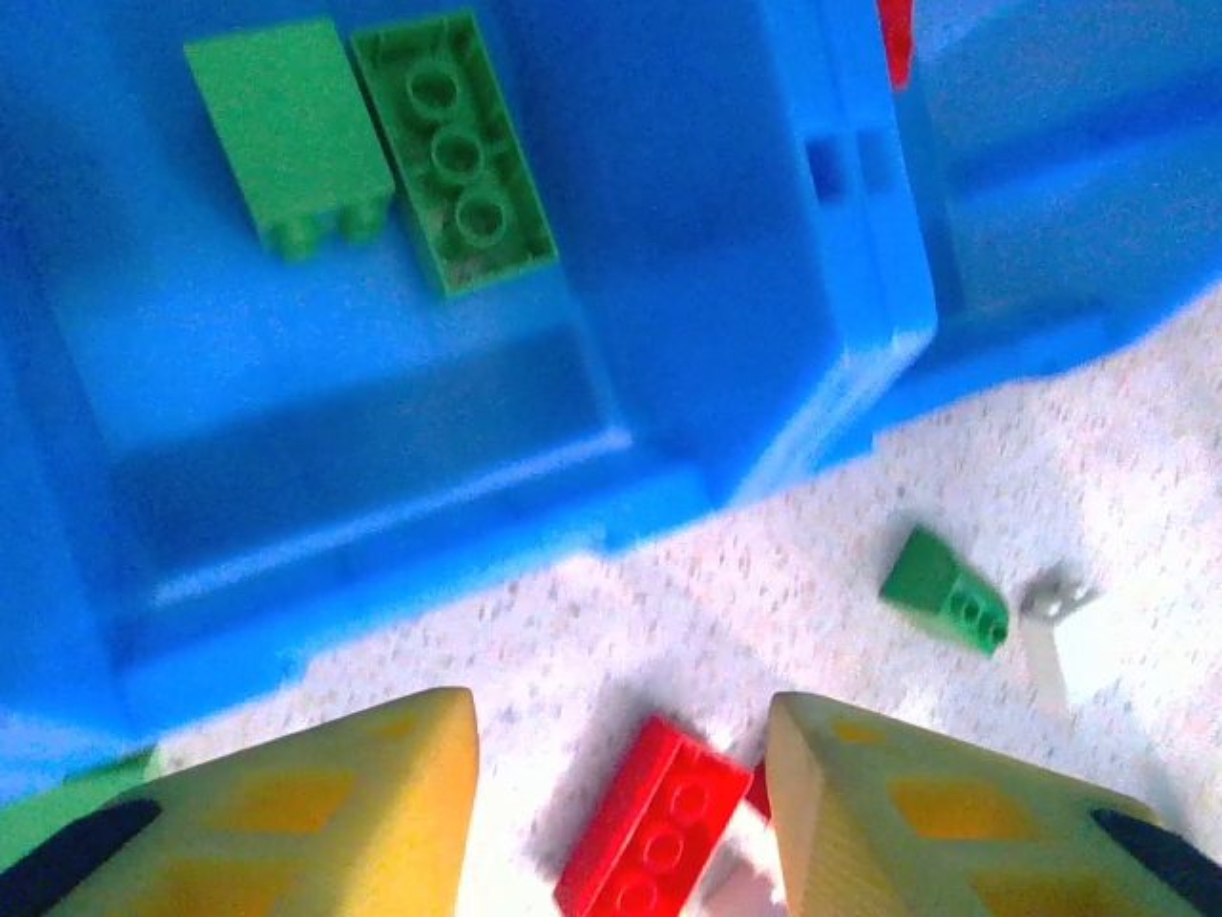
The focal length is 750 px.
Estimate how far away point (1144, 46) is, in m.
0.205
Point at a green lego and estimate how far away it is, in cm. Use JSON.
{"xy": [930, 583], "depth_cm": 25.8}
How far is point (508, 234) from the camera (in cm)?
19.6
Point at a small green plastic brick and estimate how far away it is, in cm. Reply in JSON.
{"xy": [281, 94], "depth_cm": 15.8}
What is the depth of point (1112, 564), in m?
0.323
